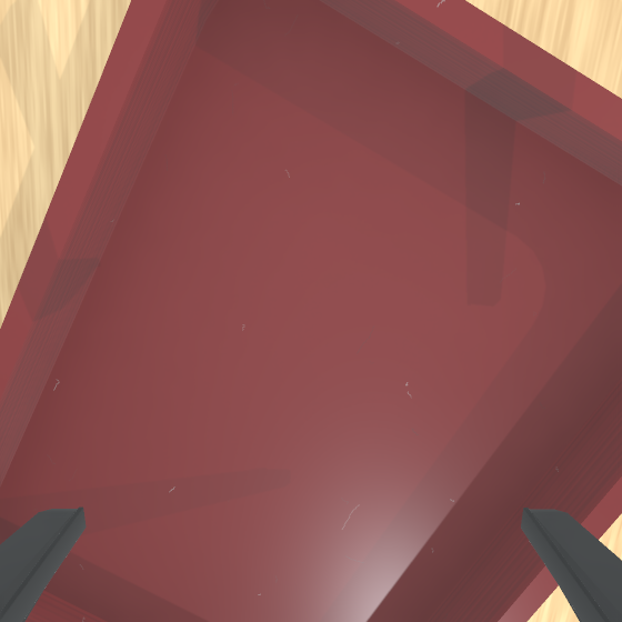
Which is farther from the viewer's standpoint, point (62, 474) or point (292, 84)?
point (62, 474)

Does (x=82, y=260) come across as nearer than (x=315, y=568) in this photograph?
Yes

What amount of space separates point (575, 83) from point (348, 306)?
0.182ft

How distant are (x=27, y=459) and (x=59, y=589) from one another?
3.9cm

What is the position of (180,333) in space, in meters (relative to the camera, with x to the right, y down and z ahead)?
(-0.030, 0.005, 0.100)

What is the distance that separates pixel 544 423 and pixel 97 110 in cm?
11.1

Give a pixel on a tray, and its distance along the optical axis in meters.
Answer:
(320, 319), 0.098 meters

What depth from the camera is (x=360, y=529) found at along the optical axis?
0.358 ft

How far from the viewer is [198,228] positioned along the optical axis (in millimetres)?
94

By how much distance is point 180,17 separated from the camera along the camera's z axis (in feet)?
0.25

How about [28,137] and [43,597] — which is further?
[43,597]

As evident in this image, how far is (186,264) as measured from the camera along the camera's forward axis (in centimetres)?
9.6

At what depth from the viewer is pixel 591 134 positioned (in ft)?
0.24

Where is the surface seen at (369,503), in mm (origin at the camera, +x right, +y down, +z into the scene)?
(14, 47, 107)

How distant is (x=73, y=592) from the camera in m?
0.12

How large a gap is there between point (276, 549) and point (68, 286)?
80 millimetres

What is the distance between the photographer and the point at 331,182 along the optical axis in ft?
0.30

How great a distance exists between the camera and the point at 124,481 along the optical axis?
0.11 m
